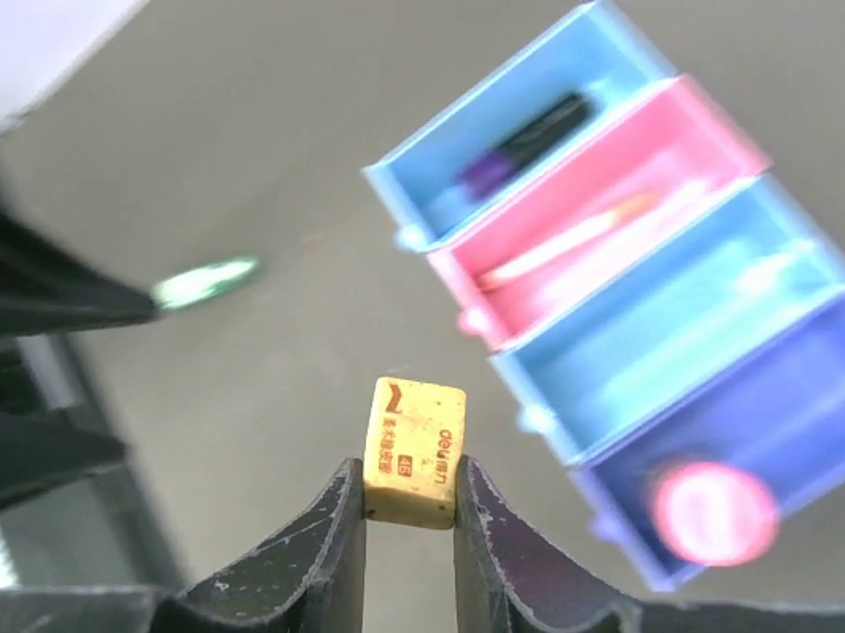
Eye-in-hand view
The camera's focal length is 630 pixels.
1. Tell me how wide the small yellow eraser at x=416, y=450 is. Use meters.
roughly 0.021 m
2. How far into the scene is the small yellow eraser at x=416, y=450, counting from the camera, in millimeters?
roughly 141 mm
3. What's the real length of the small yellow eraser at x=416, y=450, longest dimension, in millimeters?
roughly 34 mm
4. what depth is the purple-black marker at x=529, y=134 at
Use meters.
roughly 0.429 m
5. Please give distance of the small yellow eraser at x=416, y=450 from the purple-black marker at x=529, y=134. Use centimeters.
roughly 35.2 cm
